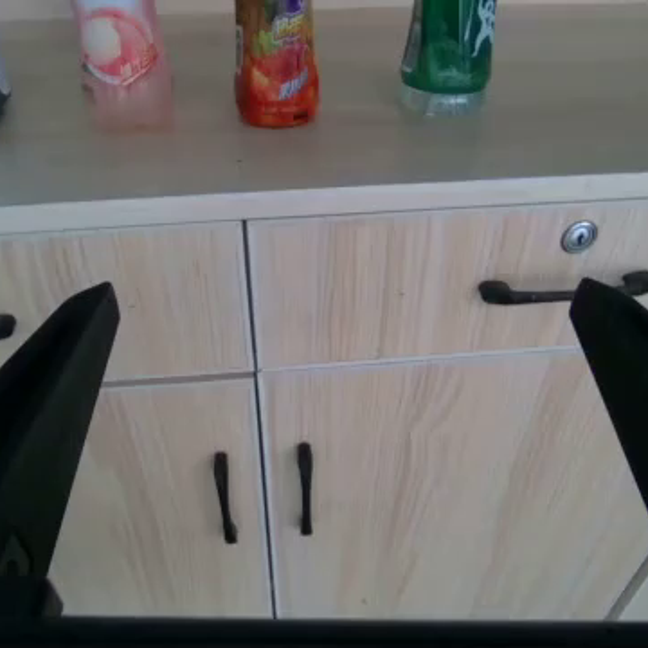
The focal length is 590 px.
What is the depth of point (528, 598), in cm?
75.8
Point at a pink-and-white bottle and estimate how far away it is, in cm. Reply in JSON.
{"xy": [121, 45], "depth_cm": 38.8}
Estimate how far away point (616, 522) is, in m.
0.638
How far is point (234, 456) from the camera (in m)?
0.501
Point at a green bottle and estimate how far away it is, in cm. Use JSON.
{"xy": [445, 69], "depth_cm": 42.1}
